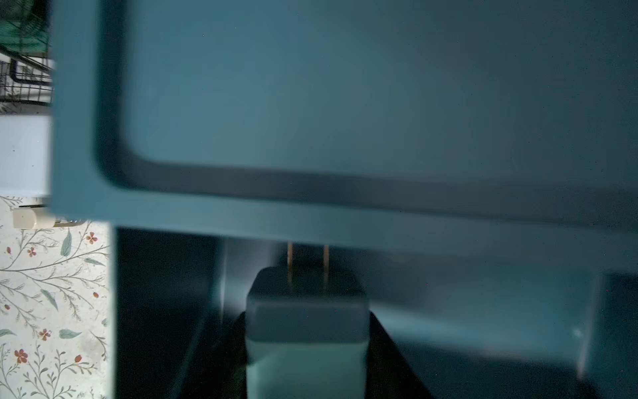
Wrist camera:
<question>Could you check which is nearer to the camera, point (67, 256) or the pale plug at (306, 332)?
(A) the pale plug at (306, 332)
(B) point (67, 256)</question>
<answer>(A) the pale plug at (306, 332)</answer>
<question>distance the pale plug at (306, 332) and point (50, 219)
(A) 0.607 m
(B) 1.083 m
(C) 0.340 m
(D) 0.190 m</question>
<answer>(C) 0.340 m</answer>
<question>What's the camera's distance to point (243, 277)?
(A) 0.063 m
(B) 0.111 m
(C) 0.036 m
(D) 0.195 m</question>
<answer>(B) 0.111 m</answer>
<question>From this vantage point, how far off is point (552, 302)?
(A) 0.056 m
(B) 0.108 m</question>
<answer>(B) 0.108 m</answer>
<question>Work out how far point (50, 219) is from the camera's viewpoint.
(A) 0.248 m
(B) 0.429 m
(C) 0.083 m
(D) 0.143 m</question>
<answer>(A) 0.248 m</answer>
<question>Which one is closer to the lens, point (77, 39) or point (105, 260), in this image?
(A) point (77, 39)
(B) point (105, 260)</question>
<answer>(A) point (77, 39)</answer>
